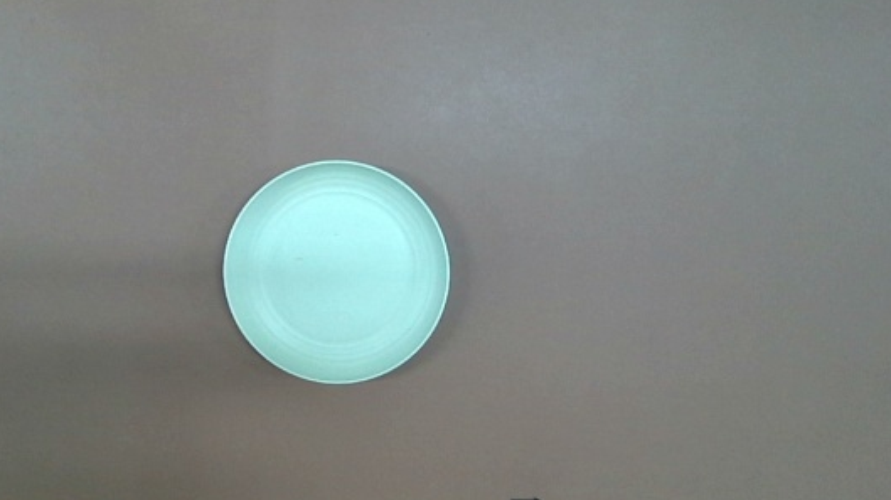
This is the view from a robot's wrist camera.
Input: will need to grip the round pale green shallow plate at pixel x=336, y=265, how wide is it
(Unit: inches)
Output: It measures about 9 in.
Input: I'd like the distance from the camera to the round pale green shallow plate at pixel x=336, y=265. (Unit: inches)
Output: It's 26 in away.
